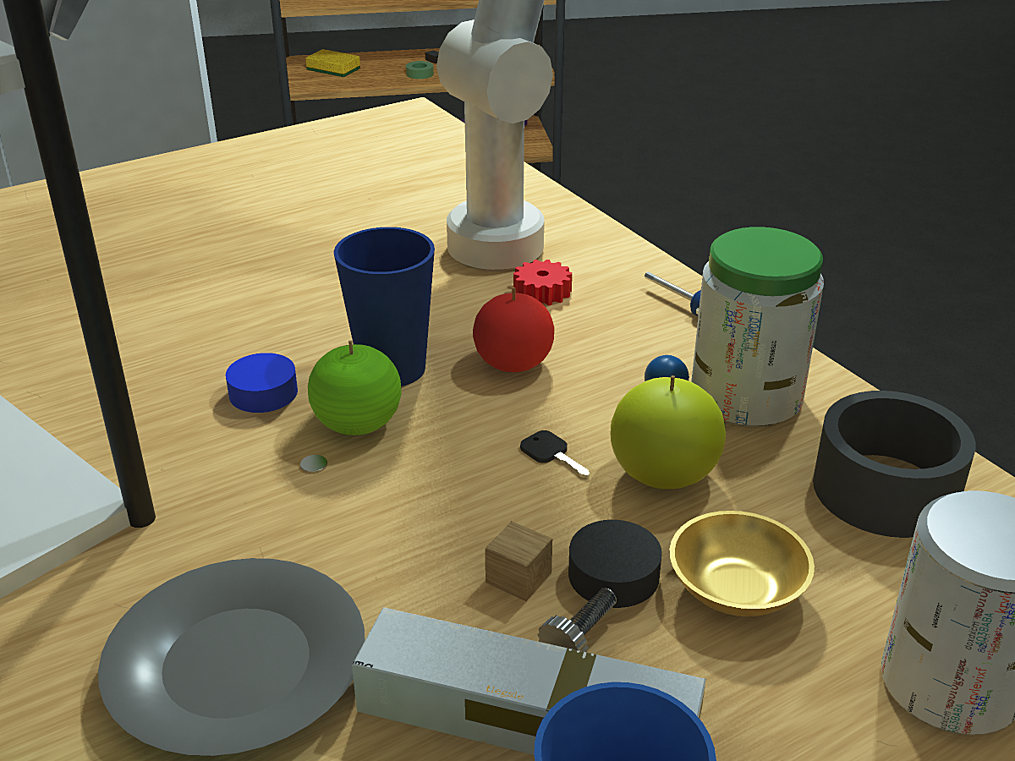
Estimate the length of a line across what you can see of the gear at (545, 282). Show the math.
Actual size ≈ 4.8 cm
Edge pixels: (513, 282), (571, 282)
Size in the image = 571 − 513 = 58 px
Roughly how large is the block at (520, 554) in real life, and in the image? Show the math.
Actual size ≈ 3.9 cm
Edge pixels: (504, 591), (531, 530)
Size in the image = √((531 − 504)² + (591 − 530)²) = 67 px
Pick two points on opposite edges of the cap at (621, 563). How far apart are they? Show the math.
Actual size ≈ 5.4 cm
Edge pixels: (568, 561), (660, 566)
Size in the image = √((660 − 568)² + (566 − 561)²) = 92 px
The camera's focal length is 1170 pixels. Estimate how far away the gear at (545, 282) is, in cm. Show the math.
Depth = focal length × actual size ÷ size in the image = 1170 × 4.8 ÷ 58 = 96.8 cm
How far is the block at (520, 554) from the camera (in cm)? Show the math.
Depth = focal length × actual size ÷ size in the image = 1170 × 3.9 ÷ 67 = 68.1 cm
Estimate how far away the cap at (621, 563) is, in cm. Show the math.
Depth = focal length × actual size ÷ size in the image = 1170 × 5.4 ÷ 92 = 68.7 cm
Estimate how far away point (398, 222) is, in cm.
110.5
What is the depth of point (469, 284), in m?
1.007
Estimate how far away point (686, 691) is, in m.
0.589
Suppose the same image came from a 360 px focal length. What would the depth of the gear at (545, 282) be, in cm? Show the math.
Depth = focal length × actual size ÷ size in the image = 360 × 4.8 ÷ 58 = 29.8 cm
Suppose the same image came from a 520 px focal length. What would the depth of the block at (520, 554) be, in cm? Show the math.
Depth = focal length × actual size ÷ size in the image = 520 × 3.9 ÷ 67 = 30.3 cm
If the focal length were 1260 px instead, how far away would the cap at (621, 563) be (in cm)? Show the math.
Depth = focal length × actual size ÷ size in the image = 1260 × 5.4 ÷ 92 = 74.0 cm
